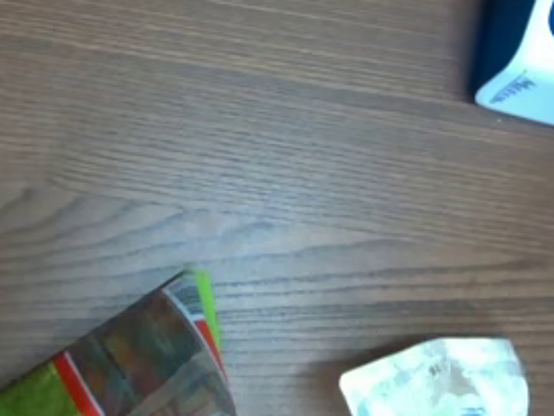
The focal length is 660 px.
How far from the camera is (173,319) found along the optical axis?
0.350 metres

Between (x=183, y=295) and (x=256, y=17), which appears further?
(x=256, y=17)

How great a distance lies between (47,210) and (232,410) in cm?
16.5

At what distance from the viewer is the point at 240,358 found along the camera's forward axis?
1.301 ft

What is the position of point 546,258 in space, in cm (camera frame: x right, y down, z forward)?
(17.6, 3.5, 46.2)

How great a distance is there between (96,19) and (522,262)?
315 millimetres

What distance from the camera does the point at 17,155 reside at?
1.238 ft

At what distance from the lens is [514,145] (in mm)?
467

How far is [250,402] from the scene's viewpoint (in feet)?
1.294

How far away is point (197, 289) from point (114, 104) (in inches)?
4.85

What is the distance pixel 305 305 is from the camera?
0.412 metres

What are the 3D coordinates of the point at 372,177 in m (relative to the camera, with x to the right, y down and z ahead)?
(0.059, -0.019, 0.436)

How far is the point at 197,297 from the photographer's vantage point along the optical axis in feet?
1.238

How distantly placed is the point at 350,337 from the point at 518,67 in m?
0.188

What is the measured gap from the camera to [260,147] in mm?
419

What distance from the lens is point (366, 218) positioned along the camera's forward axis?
0.431m

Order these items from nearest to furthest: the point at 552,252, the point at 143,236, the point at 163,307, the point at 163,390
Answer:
the point at 163,390, the point at 163,307, the point at 143,236, the point at 552,252

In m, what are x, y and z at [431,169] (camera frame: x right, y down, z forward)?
(0.097, -0.024, 0.448)

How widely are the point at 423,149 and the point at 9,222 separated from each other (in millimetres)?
266

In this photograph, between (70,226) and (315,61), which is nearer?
(70,226)

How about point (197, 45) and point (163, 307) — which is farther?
point (197, 45)

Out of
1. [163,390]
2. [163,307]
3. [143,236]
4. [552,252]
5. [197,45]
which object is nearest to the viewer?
[163,390]

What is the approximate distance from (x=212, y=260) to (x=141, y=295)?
1.89 inches
